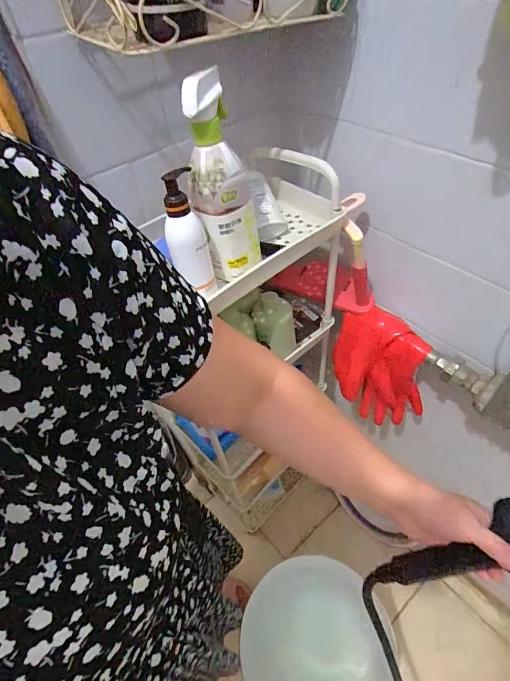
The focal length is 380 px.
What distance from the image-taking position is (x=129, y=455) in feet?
0.795

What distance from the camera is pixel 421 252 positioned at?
61.8 centimetres

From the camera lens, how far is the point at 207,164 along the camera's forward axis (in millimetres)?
419

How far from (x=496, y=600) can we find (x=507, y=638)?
8.6 cm

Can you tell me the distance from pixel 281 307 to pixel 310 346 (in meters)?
0.155

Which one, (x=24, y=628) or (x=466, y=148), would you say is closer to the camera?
(x=24, y=628)

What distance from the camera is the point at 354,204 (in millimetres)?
589

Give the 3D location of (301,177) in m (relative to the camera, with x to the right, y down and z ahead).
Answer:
(0.070, -0.242, 0.564)

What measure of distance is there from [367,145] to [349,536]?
106.5 centimetres

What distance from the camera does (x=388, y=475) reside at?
0.365 meters

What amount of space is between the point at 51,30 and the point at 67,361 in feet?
1.404

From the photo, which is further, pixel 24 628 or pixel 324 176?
pixel 324 176

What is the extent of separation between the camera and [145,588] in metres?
0.233

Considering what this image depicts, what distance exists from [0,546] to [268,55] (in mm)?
590

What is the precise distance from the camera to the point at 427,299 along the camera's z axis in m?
0.682

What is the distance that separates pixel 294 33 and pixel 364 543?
1.215 metres

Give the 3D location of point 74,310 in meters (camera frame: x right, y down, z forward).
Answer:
(-0.088, -0.015, 0.184)

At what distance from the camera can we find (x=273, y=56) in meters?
0.503

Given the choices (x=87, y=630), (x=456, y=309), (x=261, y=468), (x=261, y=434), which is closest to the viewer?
(x=87, y=630)

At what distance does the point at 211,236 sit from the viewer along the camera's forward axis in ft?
1.539

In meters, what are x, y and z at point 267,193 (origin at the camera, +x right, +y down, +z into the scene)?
(0.019, -0.222, 0.572)

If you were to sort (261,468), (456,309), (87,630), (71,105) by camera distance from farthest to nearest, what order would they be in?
1. (261,468)
2. (456,309)
3. (71,105)
4. (87,630)

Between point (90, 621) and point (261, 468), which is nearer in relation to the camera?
point (90, 621)
